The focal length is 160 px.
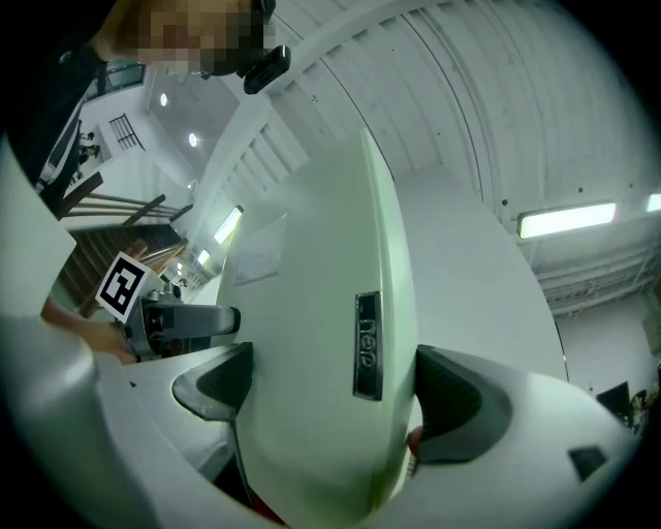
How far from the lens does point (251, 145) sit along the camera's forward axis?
1.487 meters

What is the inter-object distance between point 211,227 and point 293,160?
264.3 cm

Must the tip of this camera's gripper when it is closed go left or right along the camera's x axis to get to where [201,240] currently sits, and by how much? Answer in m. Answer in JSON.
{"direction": "left", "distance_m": 3.413}

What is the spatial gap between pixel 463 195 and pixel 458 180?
22.4 centimetres

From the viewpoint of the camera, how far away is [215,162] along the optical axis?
155.3 cm

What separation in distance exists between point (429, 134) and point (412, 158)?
0.258m

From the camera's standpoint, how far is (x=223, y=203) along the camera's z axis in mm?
2294

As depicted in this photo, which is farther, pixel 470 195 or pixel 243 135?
pixel 243 135

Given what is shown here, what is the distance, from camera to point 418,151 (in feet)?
3.573

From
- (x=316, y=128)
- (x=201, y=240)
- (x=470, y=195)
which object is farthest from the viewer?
(x=201, y=240)

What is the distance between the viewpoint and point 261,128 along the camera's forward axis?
51.62 inches

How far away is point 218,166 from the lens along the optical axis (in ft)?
5.258

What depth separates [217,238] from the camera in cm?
240.6

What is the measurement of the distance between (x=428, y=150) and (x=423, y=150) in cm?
3.7

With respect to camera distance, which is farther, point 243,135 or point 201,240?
point 201,240

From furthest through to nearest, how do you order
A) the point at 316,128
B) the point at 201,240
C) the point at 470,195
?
the point at 201,240 > the point at 316,128 > the point at 470,195

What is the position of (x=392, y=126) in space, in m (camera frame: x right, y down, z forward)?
(0.534, -1.184, 1.024)

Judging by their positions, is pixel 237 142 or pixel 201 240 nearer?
pixel 237 142

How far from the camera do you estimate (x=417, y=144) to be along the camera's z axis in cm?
105.0

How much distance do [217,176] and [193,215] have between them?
1.547 meters

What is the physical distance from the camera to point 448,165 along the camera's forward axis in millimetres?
1063

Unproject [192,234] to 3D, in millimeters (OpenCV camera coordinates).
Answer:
(-3413, -766, 3095)

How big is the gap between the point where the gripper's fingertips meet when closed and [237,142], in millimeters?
2172

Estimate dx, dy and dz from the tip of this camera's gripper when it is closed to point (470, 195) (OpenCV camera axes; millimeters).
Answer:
(706, -399, 481)

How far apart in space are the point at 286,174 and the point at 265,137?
486mm

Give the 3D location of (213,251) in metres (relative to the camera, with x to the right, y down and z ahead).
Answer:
(-3.142, -0.358, 3.613)
